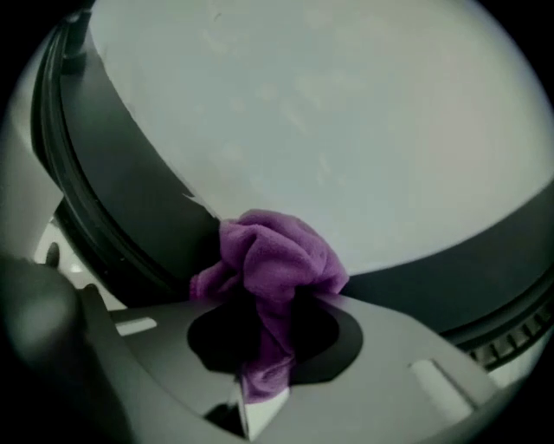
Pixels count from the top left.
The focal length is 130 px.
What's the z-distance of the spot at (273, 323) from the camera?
Depth: 8.0 centimeters.
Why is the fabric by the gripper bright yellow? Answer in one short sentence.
The fabric is purple, not yellow.
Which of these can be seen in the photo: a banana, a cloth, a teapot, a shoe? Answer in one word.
Cloth
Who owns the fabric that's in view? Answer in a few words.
Can't tell from the photo.
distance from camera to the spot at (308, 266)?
Around 8.2 centimeters.
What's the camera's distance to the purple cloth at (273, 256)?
Roughly 8.3 centimeters from the viewpoint.
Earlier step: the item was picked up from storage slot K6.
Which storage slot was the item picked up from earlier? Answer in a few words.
Slot K6
